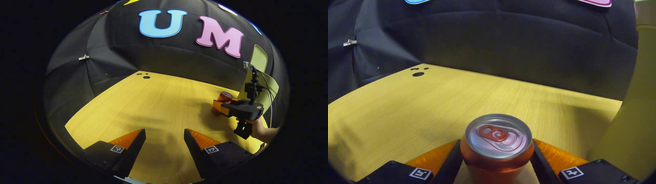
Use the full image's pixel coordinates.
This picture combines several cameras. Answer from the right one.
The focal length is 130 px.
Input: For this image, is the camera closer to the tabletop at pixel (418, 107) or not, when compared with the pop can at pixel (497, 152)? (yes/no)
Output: no
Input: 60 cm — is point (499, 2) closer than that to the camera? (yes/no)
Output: yes
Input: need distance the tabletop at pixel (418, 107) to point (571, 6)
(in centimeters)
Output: 50.5 cm
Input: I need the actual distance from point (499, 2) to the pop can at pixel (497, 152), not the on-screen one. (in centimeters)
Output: 39.2 cm
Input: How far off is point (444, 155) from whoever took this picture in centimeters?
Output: 10.3 cm
